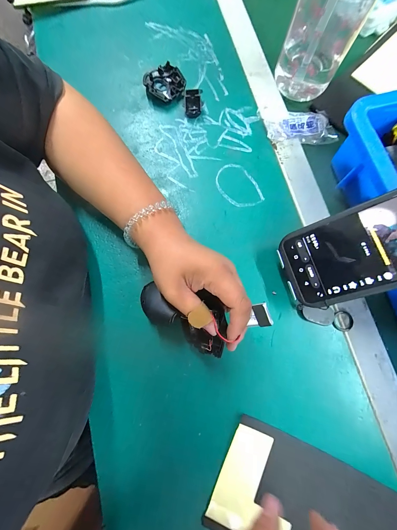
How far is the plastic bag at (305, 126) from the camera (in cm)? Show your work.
Edges: (265, 128), (334, 128)
True size ≈ 9.6 cm
Apparent size = 334 - 265 = 69 px
Focal length ≈ 220 px
Depth = focal length × true size / apparent size = 220 × 9.6 / 69 = 30.6 cm
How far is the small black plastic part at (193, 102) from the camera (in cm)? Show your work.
Edges: (193, 89), (194, 118)
True size ≈ 4.2 cm
Apparent size = √((194 - 193)² + (118 - 89)²) = 29 px
Depth = focal length × true size / apparent size = 220 × 4.2 / 29 = 31.9 cm
